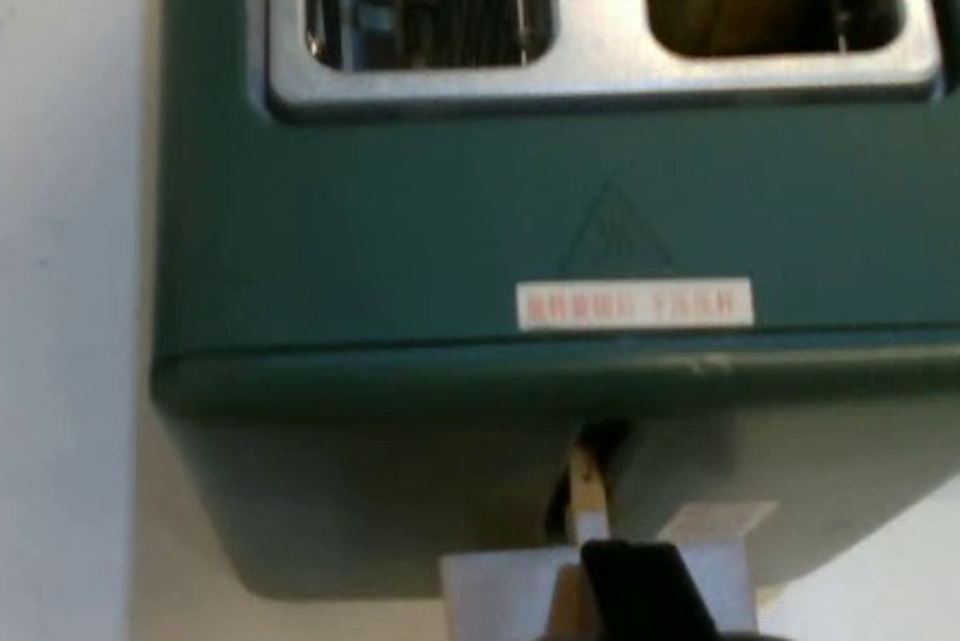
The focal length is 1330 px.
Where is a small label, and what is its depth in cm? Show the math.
Location: (582, 302)
Edge pixels: (518, 307), (753, 303)
Size in pixels = √((753 − 518)² + (307 − 303)²) = 235 px
Actual size ≈ 3.0 cm
Distance from the camera = focal length × actual size / size in pixels = 1330 × 3.0 / 235 = 17.0 cm
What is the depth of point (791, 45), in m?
0.219
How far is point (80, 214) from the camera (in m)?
0.356
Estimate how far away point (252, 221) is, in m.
0.179
